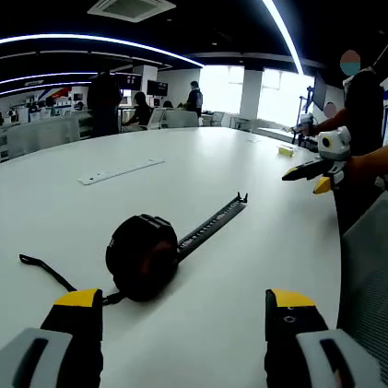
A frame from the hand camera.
pixel x=191, y=267 z distance from camera: 25 centimeters
nearer item, pixel x=84, y=226 vs the case at x=142, y=256: the case at x=142, y=256
pixel x=231, y=292 camera range: 22 centimeters
pixel x=299, y=240 range from camera: 33 centimeters
pixel x=265, y=65 range from camera: 475 centimeters
greater camera distance (pixel x=290, y=72, pixel x=190, y=170): pixel x=290, y=72
pixel x=190, y=170 to the case at x=142, y=256 straight line: 44 centimeters
